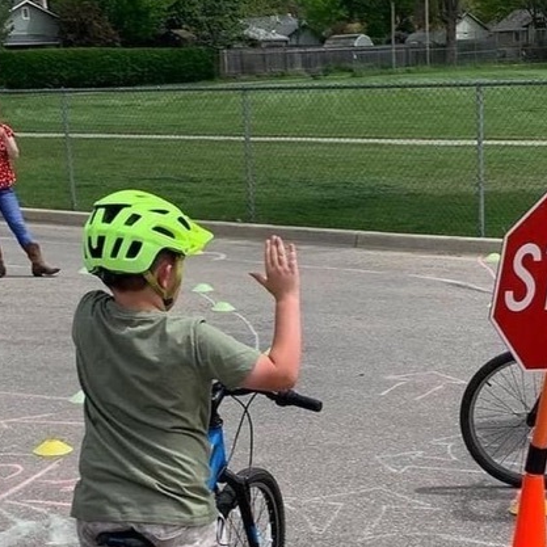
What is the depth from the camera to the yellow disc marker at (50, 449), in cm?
655.1
